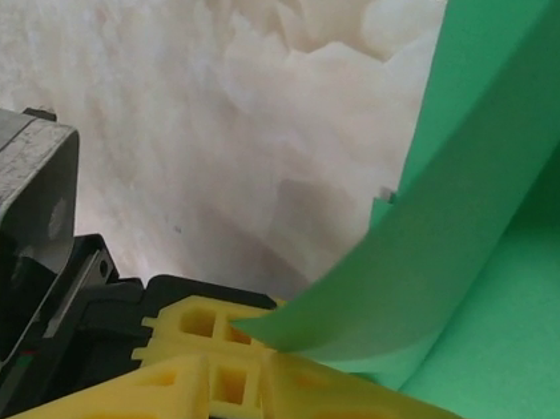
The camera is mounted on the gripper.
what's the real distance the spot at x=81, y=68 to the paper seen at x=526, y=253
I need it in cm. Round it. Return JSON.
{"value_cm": 24}
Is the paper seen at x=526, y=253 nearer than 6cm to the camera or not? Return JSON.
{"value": false}
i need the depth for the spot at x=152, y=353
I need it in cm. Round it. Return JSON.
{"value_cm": 14}
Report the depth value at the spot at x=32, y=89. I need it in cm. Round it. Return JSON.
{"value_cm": 35}
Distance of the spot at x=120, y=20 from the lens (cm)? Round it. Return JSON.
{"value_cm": 22}
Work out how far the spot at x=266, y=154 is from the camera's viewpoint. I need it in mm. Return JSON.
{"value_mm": 169}
